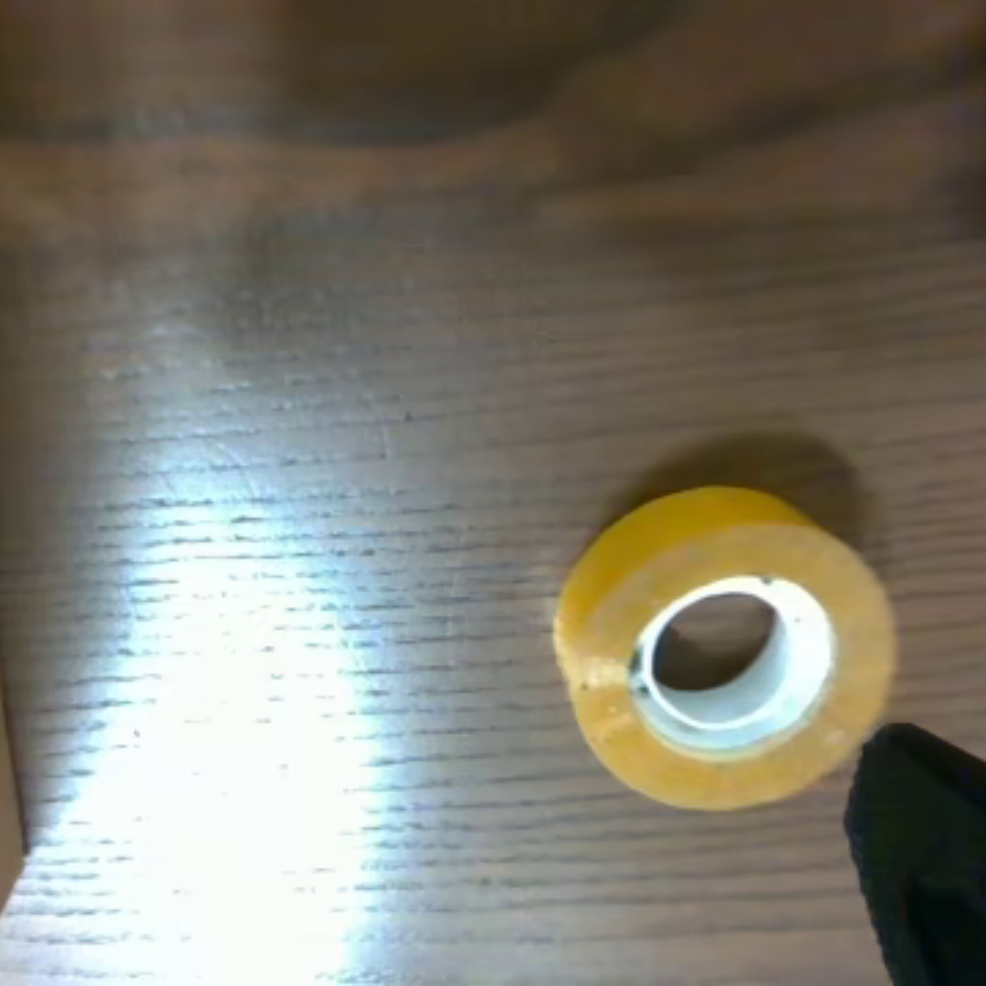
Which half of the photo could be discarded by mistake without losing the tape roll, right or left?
Left
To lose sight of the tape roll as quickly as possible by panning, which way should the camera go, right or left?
Left
